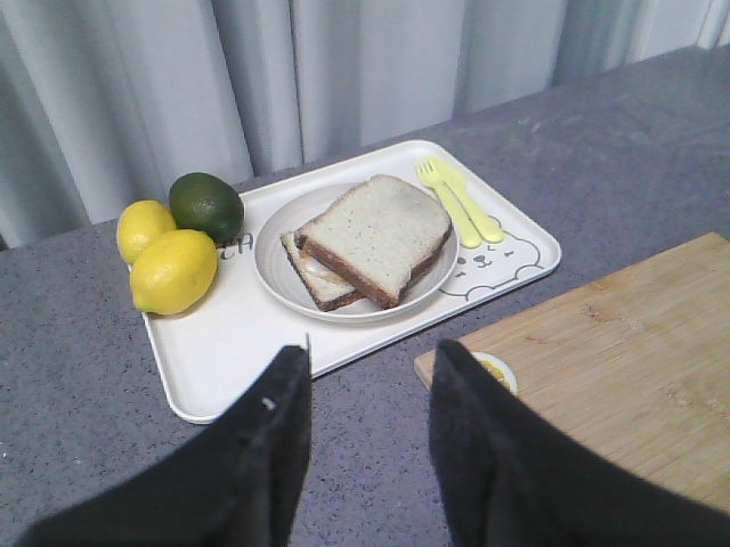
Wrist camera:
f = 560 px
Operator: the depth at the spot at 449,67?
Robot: 73.2cm
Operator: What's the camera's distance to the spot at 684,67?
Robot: 83.0cm
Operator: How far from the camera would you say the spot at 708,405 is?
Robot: 40.3cm
